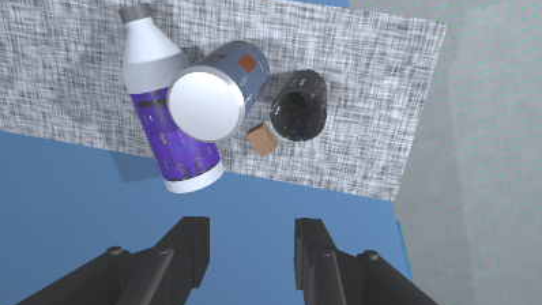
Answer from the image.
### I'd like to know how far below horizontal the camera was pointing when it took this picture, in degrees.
Approx. 62°.

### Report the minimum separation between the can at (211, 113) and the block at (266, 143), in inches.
Approx. 1.2 inches.

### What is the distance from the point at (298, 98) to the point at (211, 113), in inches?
Approx. 5.3 inches.

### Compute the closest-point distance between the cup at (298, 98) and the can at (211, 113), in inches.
Approx. 0.6 inches.

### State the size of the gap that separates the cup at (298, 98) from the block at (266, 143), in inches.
Approx. 1.5 inches.

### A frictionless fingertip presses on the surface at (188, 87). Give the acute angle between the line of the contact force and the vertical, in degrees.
Approx. 0°.

